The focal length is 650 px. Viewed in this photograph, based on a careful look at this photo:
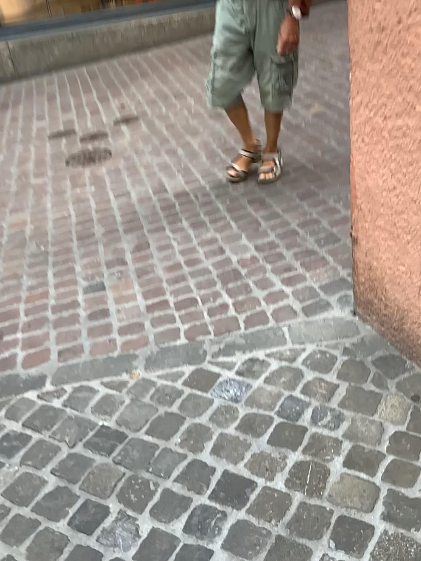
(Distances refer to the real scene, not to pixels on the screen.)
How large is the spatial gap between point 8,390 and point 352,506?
3.98 ft

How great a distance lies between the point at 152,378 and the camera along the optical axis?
2115 mm

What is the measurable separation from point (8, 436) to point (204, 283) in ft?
3.13

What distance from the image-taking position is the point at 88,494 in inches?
68.5

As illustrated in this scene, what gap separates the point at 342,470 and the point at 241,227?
1.52 m

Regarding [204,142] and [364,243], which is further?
[204,142]

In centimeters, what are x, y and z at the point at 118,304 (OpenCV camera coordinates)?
(-36, 9, 257)

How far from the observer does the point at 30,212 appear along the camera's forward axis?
3742 millimetres

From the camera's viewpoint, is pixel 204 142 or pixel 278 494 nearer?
pixel 278 494

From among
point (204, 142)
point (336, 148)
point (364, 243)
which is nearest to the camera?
point (364, 243)

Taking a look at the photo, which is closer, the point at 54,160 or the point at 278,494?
the point at 278,494

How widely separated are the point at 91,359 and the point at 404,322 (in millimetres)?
1055

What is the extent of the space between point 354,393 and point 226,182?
1900 mm

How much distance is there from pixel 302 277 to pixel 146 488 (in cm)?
107

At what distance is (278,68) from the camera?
3014mm

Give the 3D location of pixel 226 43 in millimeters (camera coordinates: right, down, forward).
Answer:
(73, -1095, 3029)

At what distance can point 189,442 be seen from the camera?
1838 mm

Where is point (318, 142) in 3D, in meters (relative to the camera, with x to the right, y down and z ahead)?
(0.63, -0.80, 3.78)

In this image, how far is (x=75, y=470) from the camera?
182 cm

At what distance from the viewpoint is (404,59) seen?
5.11 feet

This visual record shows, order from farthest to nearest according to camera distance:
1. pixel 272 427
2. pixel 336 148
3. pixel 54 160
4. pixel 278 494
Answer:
pixel 54 160, pixel 336 148, pixel 272 427, pixel 278 494

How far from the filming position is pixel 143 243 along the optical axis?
304 cm

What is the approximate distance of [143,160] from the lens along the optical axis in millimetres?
4203
